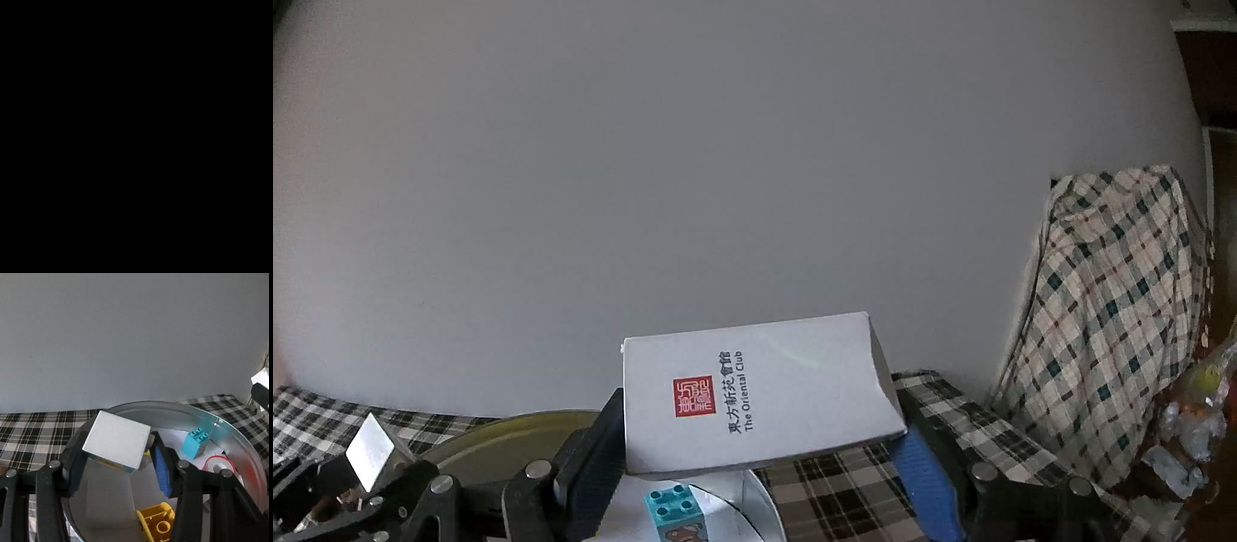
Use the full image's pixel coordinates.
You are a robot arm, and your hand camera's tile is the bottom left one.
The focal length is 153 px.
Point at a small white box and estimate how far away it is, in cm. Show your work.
Position in the image: (117, 444)
Opposite edges: (89, 431), (145, 449)
Size in pixels = sqrt((145 - 89)**2 + (449 - 431)**2) = 59 px
Physical size ~ 3.8 cm
Distance = focal length * physical size / size in pixels = 153 * 3.8 / 59 = 9.9 cm
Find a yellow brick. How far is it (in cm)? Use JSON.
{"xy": [157, 524], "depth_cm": 10.2}
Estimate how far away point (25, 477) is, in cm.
6.5
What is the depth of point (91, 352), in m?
0.305
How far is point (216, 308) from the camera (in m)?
0.301
